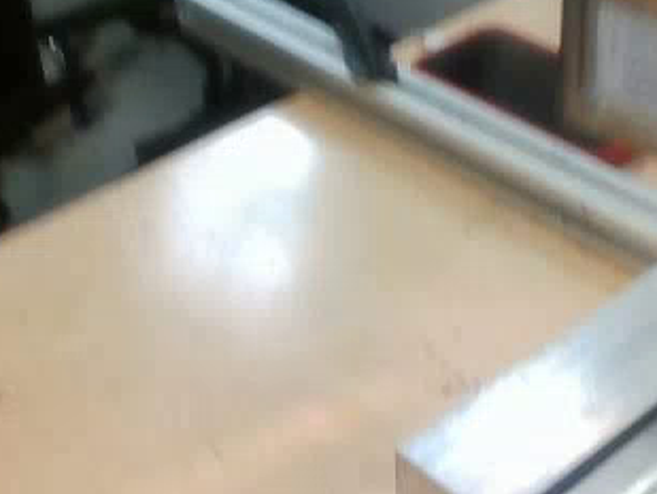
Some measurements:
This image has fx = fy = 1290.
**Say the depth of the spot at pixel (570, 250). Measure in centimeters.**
61.5cm

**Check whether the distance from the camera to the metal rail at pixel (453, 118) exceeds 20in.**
yep

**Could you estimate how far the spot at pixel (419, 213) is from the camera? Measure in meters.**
0.648m

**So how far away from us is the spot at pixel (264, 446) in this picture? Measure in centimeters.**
53.3cm

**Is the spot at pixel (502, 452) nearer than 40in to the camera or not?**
yep

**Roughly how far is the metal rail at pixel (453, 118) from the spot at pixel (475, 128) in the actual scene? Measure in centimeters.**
1.6cm

